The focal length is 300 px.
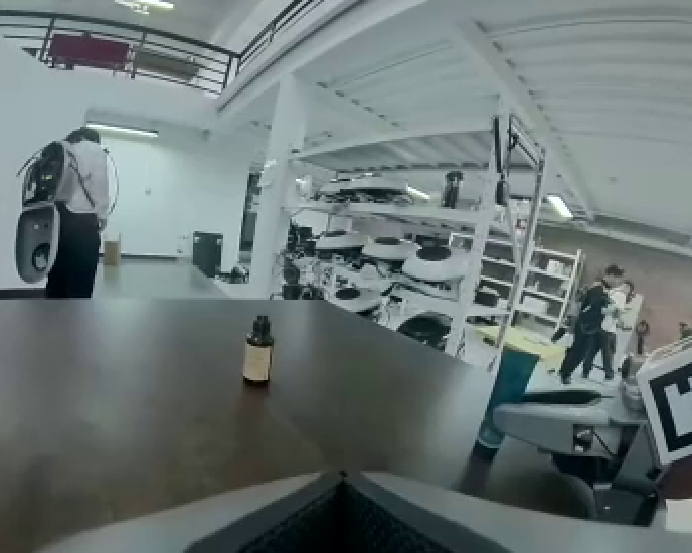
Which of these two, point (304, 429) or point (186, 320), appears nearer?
point (304, 429)

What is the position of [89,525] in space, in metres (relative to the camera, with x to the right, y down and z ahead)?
(-0.148, 0.135, 0.103)

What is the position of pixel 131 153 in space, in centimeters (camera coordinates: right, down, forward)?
(-348.6, -214.5, 434.5)

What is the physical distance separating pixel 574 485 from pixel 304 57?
3.049 m

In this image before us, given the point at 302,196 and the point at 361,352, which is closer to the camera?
the point at 361,352

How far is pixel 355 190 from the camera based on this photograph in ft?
6.458

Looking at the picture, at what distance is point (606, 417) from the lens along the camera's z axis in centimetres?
16.2

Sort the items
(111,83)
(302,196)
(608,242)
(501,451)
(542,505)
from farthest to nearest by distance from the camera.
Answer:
(608,242) → (111,83) → (302,196) → (501,451) → (542,505)

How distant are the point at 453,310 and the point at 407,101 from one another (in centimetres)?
283.9

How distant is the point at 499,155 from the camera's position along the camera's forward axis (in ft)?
3.856

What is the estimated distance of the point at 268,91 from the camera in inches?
119.38

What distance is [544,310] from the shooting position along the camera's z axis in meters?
5.057

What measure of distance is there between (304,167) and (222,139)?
130.22 inches

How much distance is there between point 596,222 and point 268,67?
5545 mm

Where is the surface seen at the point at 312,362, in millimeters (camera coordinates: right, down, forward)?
(-47, 120, 408)

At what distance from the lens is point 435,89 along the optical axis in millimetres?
2793

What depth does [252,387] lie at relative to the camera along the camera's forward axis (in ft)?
1.019

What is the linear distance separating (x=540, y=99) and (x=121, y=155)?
570.4 centimetres

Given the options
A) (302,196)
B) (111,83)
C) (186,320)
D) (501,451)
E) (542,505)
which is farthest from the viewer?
(111,83)

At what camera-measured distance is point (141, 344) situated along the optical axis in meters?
0.351

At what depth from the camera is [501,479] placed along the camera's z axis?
0.706 feet

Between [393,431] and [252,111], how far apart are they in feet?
14.175

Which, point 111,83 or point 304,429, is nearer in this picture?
point 304,429
